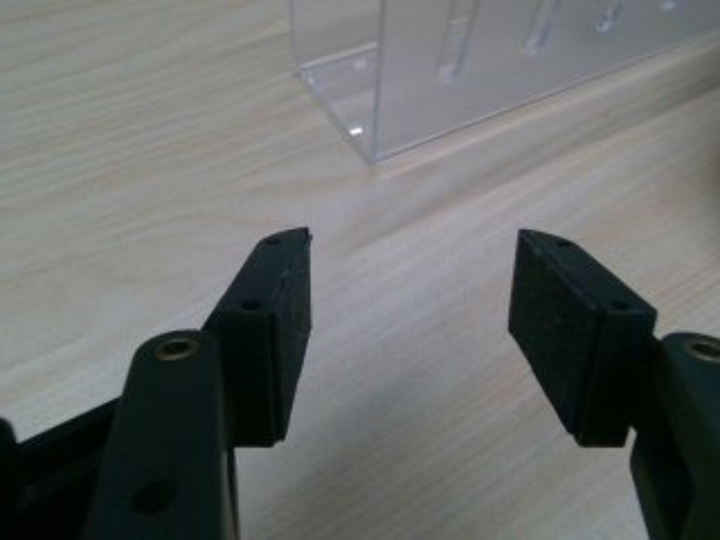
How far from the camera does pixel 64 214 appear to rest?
167mm

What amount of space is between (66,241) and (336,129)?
0.339 ft

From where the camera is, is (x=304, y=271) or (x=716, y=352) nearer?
(x=716, y=352)

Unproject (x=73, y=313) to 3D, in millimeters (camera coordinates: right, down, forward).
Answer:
(-84, 13, 147)

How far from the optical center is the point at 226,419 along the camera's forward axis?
0.065 m

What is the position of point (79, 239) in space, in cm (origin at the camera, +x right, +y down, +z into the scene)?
(-9.1, -1.0, 16.2)

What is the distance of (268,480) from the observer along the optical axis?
12.3cm

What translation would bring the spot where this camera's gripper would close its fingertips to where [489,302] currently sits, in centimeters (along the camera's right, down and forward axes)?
(2.6, 0.8, 4.2)

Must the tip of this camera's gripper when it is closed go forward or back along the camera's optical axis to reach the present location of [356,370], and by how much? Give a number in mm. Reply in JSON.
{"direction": "forward", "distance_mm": 28}

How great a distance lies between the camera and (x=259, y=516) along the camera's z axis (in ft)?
0.388

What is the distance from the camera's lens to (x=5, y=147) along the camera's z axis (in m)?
0.184

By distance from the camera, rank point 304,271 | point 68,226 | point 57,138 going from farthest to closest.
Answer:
point 57,138
point 68,226
point 304,271

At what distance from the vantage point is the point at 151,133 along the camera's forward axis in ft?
0.624

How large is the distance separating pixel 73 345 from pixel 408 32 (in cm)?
13.3

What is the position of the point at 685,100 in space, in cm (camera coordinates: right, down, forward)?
(14.8, -7.8, 21.5)

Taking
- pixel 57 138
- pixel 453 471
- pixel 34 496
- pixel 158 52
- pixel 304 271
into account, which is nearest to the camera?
pixel 34 496

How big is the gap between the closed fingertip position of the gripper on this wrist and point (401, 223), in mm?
61

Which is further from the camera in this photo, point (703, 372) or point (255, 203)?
point (255, 203)

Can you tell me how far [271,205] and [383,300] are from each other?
0.054m

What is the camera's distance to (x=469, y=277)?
15.8cm

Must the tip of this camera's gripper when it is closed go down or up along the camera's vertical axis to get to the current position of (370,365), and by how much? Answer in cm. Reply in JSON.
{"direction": "down", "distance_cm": 2.5}

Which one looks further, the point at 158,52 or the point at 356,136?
the point at 158,52

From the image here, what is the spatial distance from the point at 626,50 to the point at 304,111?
5.77 inches

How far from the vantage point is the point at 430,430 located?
0.131 m

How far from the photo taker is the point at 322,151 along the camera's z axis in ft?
0.617

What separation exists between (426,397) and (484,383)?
0.018 m

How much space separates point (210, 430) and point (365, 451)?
78 millimetres
